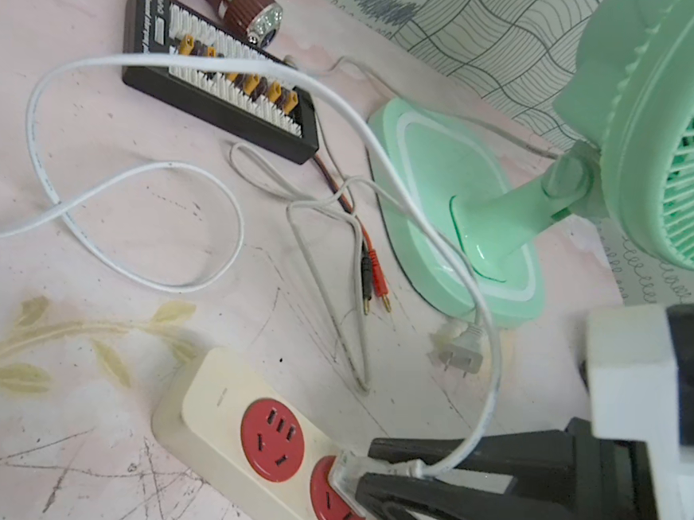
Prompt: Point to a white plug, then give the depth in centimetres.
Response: column 347, row 467, 25.7cm

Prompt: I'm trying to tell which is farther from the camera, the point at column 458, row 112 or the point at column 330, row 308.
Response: The point at column 458, row 112.

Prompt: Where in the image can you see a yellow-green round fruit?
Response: Not in this picture.

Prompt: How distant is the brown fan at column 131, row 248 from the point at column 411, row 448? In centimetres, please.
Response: Not in this picture.

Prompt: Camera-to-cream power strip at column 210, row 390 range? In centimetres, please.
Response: 23.5cm.

